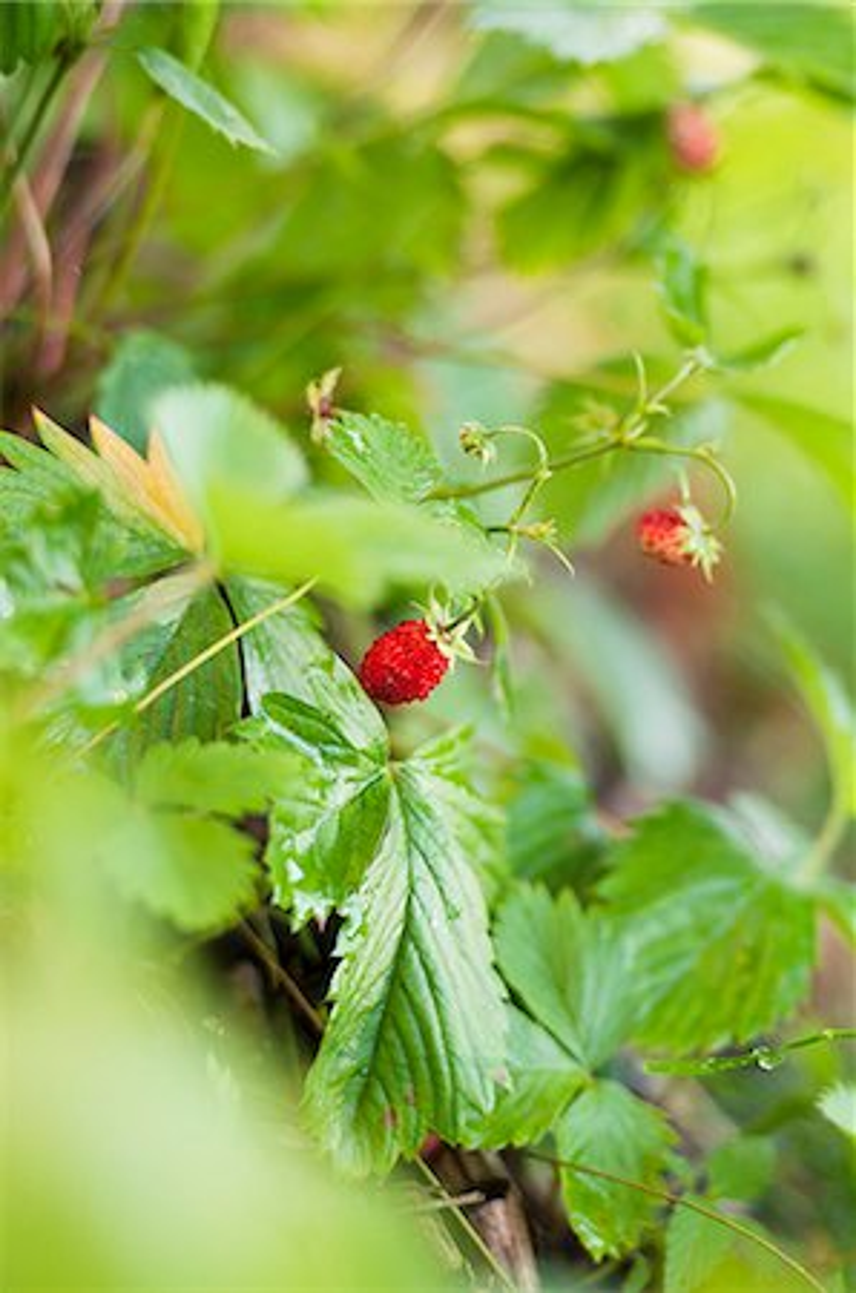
- How long would a straight line from the red strawberry at (403,665) to the green leaf at (412,986) be? Give it in centimeters. Round it. Number only.
= 4
- distance from camera to the green leaf at (412,986)? Give it in centimeters. Round it. Number only.
= 30
- Please tell me the depth of the thin stem at (205,659) as seen from the camera. Give it in centimeters. Round it. Number only.
= 29
- Where along the depth axis is the red strawberry at (403,665), counting from the camera? Give it in centimeters. Round it. Number only.
= 29
- How far is point (725,889) from where the picture was taken? Give it in centimeters. Round it. Number only.
= 39
